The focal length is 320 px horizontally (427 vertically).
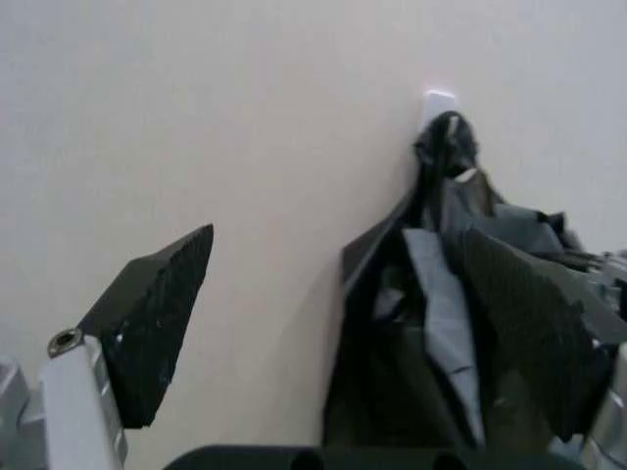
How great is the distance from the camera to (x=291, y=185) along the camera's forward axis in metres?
0.417

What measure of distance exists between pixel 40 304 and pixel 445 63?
565 mm

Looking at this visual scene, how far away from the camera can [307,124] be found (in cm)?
40.9

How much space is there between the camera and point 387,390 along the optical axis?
38.3 cm

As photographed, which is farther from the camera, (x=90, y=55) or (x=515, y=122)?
(x=515, y=122)

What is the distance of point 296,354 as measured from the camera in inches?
17.97

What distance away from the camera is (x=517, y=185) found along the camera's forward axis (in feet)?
1.605

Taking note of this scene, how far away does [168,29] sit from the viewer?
0.360 meters

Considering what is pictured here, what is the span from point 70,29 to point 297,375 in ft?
1.371

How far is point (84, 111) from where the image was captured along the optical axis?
356 millimetres

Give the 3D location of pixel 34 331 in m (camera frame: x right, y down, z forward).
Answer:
(-0.338, 0.086, 0.383)

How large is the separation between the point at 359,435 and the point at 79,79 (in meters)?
0.457

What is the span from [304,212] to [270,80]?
132 millimetres

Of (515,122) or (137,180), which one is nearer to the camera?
(137,180)

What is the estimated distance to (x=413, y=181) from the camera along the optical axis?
453mm

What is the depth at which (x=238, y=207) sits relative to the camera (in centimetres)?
40.8

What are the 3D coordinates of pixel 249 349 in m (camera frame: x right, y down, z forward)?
(-0.087, 0.116, 0.441)

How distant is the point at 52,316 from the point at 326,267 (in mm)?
345

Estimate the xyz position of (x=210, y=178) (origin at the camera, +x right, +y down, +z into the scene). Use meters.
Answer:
(-0.127, -0.054, 0.395)

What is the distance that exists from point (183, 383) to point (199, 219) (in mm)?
171

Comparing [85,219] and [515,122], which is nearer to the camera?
[85,219]
